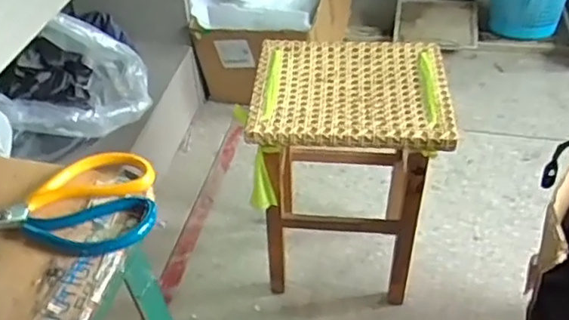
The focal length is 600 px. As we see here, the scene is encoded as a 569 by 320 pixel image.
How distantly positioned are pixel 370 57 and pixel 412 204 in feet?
0.933

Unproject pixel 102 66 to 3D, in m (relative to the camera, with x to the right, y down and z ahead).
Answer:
(-0.393, -0.201, 1.264)

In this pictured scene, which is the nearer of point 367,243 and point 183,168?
point 367,243

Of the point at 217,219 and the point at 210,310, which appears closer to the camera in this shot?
the point at 210,310

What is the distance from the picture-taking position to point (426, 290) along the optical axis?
1364 mm

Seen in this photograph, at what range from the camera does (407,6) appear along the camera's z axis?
2.126 metres

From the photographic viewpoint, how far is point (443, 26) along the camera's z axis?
6.717 feet

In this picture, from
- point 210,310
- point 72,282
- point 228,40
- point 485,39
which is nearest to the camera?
point 72,282

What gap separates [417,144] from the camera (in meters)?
1.003

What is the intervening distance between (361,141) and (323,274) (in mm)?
477

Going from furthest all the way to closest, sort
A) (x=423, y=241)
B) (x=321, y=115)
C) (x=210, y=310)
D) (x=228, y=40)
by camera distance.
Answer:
(x=228, y=40) > (x=423, y=241) > (x=210, y=310) > (x=321, y=115)

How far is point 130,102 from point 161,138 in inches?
21.87

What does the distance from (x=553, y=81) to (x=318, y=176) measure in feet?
2.658

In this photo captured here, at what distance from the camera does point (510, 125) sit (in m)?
1.764

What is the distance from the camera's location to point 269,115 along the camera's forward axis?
3.426 ft

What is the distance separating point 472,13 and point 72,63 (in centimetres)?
133.9

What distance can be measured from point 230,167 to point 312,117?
71.0cm

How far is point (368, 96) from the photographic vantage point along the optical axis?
3.571ft

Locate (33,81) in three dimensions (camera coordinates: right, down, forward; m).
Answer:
(-0.510, -0.159, 1.177)

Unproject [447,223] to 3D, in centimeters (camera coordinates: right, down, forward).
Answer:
(38.6, 15.3, 149.3)

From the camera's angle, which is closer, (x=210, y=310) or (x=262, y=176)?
(x=262, y=176)

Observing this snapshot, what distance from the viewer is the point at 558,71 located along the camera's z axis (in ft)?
6.344

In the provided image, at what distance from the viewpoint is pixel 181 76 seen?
178.3 centimetres
